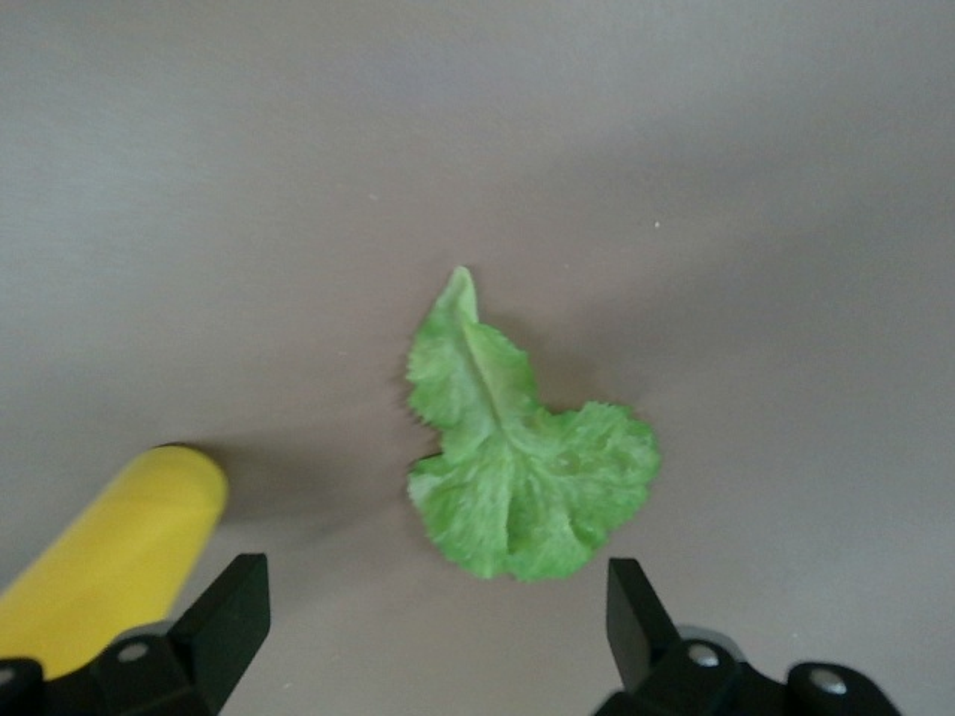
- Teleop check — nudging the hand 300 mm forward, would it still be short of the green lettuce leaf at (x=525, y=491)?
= Nope.
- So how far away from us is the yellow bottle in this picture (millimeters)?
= 186
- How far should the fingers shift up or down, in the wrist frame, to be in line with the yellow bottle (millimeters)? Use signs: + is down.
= 14
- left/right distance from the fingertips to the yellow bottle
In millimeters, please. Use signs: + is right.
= -110
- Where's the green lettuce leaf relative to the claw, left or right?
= right
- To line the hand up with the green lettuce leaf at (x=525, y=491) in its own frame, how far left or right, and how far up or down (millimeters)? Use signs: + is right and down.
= (35, 22)
